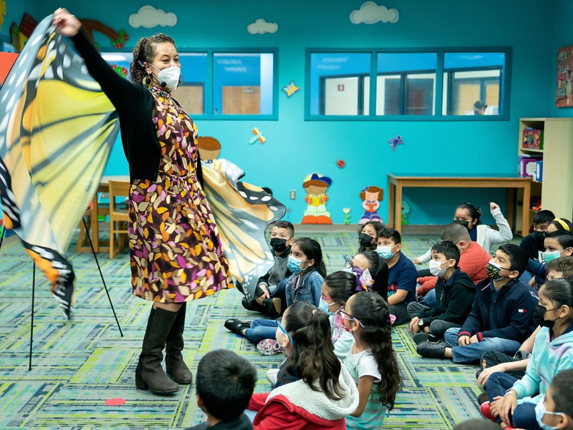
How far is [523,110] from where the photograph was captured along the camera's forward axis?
8.35 metres

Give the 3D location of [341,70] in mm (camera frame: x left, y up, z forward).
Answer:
(-675, 1751, 8523)

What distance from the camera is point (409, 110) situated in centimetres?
851

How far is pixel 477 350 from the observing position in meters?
3.76

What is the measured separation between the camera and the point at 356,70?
8.51 meters

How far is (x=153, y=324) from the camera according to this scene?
3258mm

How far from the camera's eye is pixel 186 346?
4152 mm

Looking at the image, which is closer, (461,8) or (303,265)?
(303,265)

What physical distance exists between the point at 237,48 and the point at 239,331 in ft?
15.9

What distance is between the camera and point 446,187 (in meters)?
8.31

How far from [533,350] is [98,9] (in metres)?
6.98

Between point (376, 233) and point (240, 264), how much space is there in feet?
5.97

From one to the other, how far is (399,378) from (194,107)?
20.8ft

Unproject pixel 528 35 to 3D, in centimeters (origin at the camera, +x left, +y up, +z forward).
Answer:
(-285, 212, 823)

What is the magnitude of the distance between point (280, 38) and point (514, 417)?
646cm

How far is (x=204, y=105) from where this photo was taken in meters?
8.57

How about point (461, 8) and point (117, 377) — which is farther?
point (461, 8)

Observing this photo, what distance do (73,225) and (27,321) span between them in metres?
1.97

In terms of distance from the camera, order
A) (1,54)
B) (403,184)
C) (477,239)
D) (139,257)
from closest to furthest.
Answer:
(139,257) < (1,54) < (477,239) < (403,184)

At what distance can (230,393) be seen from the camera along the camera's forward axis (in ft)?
6.92

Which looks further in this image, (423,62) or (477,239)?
(423,62)

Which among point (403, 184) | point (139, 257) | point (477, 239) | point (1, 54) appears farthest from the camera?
point (403, 184)

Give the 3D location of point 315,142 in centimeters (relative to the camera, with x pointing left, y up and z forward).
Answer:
(-35, 88, 854)
